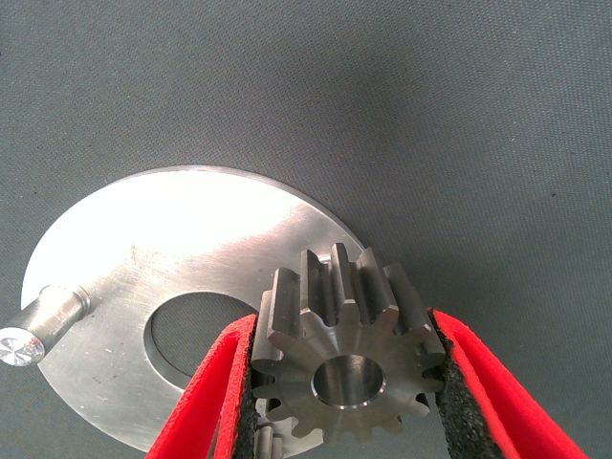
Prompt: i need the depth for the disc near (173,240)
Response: Somewhere near 121 mm.

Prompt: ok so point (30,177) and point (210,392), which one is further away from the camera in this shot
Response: It's point (30,177).

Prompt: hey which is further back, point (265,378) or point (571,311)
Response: Point (571,311) is the more distant one.

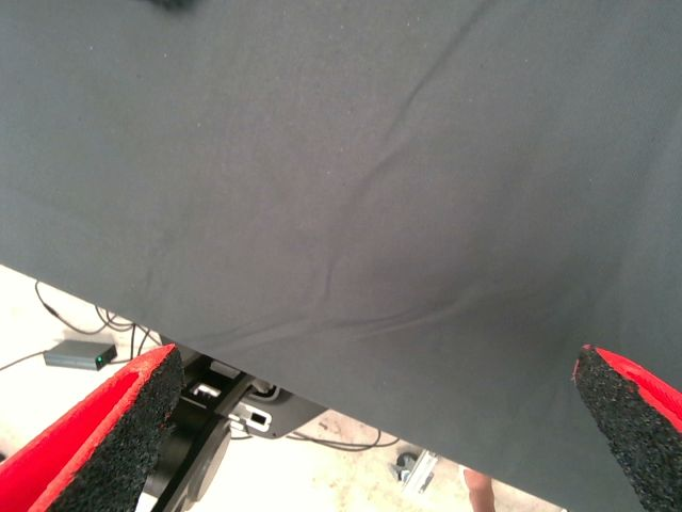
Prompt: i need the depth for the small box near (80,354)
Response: Somewhere near 1301 mm.

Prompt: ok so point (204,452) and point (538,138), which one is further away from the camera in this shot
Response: It's point (204,452).

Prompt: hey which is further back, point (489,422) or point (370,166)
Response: Point (489,422) is the more distant one.

